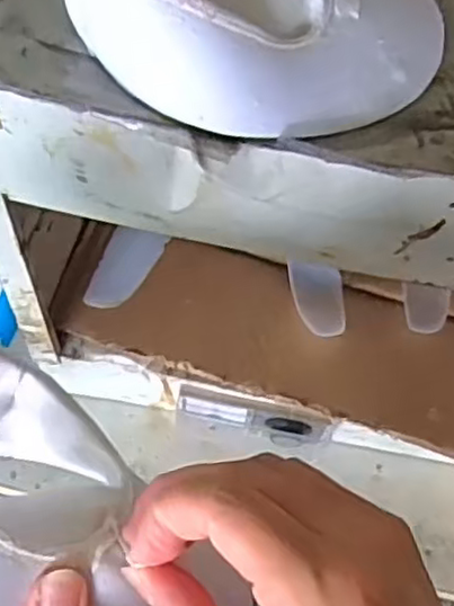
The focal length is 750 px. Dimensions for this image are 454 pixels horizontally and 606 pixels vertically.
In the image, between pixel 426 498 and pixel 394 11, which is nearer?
pixel 394 11

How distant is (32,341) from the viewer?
54.9 cm

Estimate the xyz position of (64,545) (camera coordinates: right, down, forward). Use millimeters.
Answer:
(-52, 78, 241)

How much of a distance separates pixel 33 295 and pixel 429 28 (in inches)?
11.24

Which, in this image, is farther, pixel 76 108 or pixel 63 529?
pixel 76 108

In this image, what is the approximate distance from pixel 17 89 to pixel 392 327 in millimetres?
377

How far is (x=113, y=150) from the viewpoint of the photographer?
1.047ft

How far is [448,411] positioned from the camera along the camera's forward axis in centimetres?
57.4

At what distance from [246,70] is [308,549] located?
183 millimetres

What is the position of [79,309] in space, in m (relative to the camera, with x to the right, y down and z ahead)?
(-0.114, 0.005, 0.576)

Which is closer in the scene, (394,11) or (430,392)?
(394,11)

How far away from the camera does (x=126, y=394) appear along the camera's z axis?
630 mm

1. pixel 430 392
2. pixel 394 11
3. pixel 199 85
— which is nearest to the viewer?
pixel 199 85

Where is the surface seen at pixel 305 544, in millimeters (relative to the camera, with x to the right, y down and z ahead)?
(22, 66, 208)

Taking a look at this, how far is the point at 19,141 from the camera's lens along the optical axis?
12.80 inches

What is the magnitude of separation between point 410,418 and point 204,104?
1.139ft

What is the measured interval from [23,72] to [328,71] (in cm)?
12.7

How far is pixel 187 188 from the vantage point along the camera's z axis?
326 mm

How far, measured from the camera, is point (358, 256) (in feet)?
1.165

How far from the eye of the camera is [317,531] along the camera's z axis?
21.6 centimetres

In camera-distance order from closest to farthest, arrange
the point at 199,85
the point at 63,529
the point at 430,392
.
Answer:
1. the point at 63,529
2. the point at 199,85
3. the point at 430,392

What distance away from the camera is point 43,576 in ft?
0.777

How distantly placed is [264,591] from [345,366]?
38.2cm
